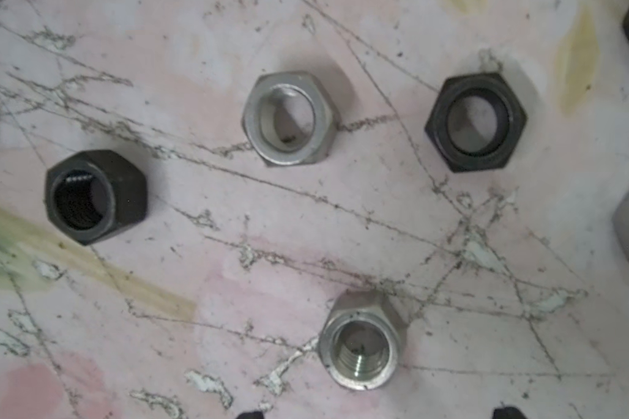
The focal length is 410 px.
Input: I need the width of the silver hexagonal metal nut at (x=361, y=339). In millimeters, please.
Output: Something like 23 millimeters.
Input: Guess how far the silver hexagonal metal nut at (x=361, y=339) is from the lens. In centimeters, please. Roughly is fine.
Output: The camera is 13 centimeters from the silver hexagonal metal nut at (x=361, y=339).
